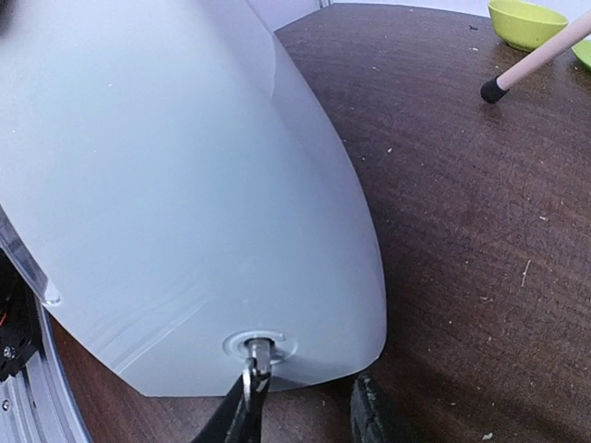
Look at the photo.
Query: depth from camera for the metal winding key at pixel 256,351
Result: 7.6 centimetres.
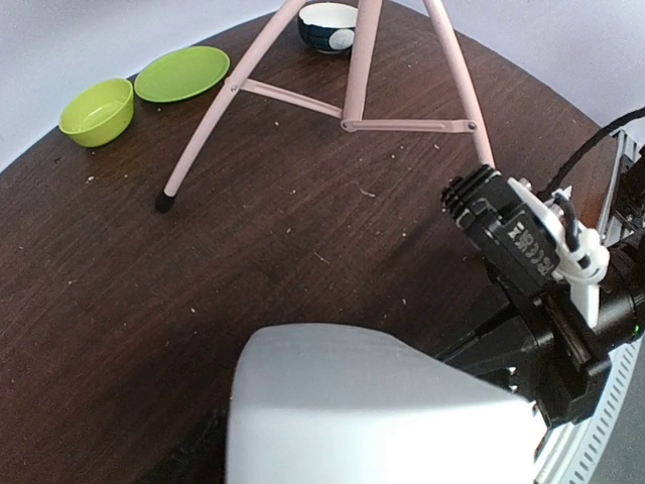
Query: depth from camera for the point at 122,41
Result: 41.3 centimetres.
